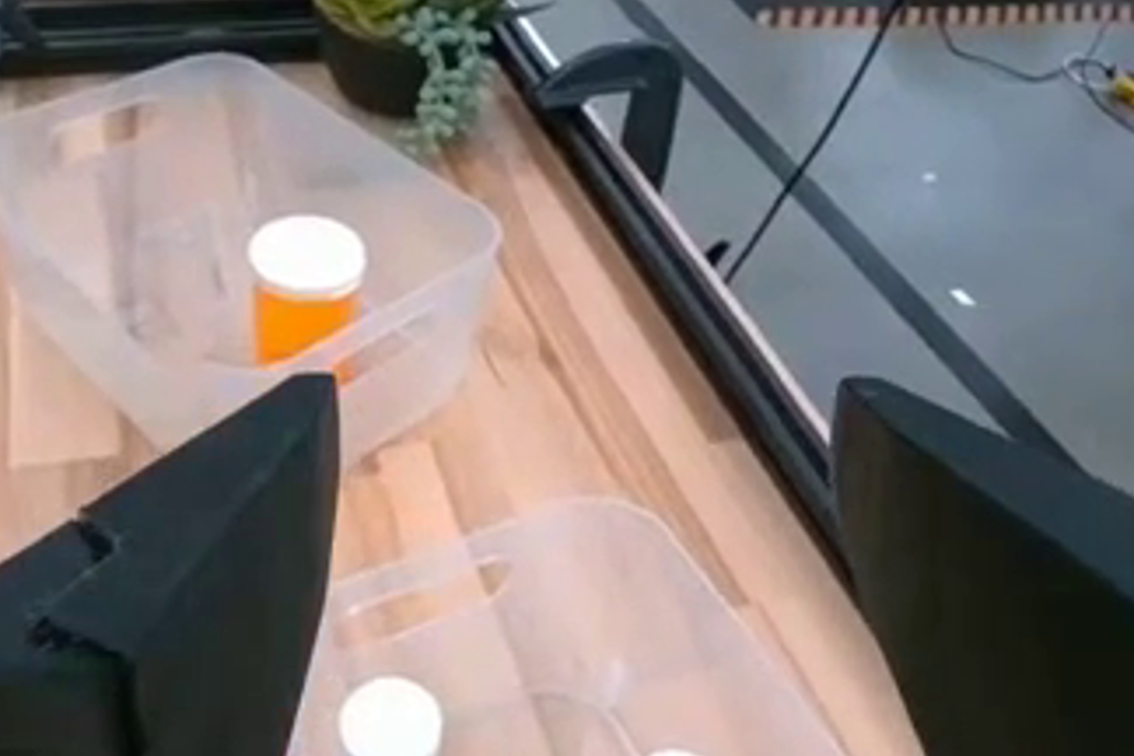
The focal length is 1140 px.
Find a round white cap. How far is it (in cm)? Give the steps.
Location: (386, 722)
Opposite edges: (341, 731), (442, 731)
Size in the image = 442 − 341 = 101 px
True size ≈ 2.6 cm
Distance from the camera = focal length × true size / size in the image = 1140 × 2.6 / 101 = 29.3 cm
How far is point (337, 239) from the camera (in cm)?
45.0
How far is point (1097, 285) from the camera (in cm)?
208.3
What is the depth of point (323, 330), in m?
0.433
